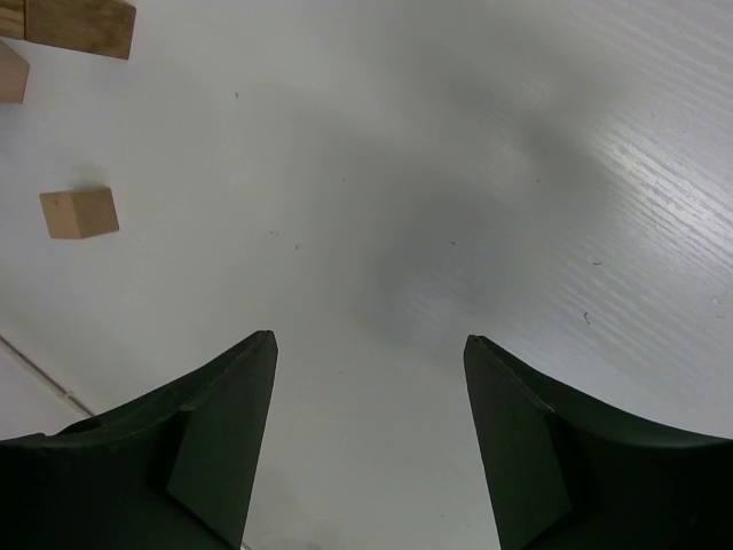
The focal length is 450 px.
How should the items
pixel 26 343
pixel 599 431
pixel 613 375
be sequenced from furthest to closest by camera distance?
1. pixel 26 343
2. pixel 613 375
3. pixel 599 431

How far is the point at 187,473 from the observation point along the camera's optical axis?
0.08 metres

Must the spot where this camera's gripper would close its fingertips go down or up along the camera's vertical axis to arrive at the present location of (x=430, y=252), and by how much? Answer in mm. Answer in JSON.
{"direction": "up", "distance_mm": 36}

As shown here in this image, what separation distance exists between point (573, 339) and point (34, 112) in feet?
1.23

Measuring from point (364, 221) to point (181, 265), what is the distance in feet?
0.45

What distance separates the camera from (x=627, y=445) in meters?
0.06

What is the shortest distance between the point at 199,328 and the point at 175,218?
0.252 ft

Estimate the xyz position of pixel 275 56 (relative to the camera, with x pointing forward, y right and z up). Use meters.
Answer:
(0.236, -0.052, 0.118)

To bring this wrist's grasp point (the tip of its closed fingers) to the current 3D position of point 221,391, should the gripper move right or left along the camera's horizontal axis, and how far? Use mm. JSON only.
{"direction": "left", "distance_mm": 30}

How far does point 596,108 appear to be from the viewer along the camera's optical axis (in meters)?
0.19

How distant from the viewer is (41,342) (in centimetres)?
38.3

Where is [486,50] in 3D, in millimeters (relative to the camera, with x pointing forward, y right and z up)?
(200, 50, 103)

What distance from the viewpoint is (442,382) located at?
25.7 cm

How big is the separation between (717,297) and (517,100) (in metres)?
0.12

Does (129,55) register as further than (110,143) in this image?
No

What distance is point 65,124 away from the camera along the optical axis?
30.2 centimetres

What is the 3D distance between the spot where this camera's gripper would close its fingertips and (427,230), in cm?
10.2

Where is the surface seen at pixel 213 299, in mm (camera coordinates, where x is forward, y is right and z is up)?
(300, -108, -13)

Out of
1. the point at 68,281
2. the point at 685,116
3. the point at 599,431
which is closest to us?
the point at 599,431

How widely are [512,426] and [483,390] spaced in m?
0.03

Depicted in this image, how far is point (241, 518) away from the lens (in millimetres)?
112

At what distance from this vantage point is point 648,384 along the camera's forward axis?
217 millimetres

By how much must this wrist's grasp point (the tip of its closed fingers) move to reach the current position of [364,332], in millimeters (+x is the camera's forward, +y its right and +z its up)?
(117, -3, -9)

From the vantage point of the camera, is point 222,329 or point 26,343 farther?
point 26,343

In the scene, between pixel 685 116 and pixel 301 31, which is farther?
pixel 301 31

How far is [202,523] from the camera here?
0.281 feet

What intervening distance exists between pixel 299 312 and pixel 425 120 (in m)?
0.13
